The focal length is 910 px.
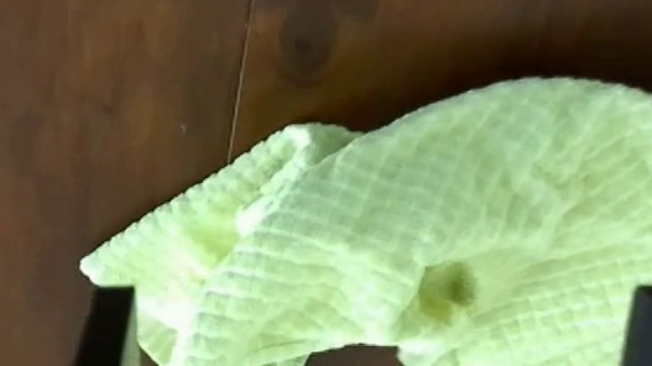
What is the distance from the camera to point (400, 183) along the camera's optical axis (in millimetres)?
391

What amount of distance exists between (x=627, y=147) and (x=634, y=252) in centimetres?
6.5

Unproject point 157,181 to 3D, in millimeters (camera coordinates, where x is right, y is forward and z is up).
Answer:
(-88, 469, 1)

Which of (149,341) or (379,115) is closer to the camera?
(379,115)

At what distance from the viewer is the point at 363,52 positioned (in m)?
0.440

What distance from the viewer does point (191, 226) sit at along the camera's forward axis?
1.545 feet

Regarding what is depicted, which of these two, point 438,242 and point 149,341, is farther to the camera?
point 149,341

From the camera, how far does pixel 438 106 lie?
0.411 meters

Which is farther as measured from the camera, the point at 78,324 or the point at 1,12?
the point at 78,324

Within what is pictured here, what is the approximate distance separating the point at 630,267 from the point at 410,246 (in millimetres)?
143

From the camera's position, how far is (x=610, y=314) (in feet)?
1.583

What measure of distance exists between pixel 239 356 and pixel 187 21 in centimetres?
15.6

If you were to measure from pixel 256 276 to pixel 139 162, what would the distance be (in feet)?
0.370

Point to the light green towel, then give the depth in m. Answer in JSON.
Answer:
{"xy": [568, 230], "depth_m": 0.436}

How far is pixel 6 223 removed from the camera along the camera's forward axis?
1.555ft

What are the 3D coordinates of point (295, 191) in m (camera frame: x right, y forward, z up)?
(-0.014, 0.391, -0.004)

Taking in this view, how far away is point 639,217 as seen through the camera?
0.439 m

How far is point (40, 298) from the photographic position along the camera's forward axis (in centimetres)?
50.7
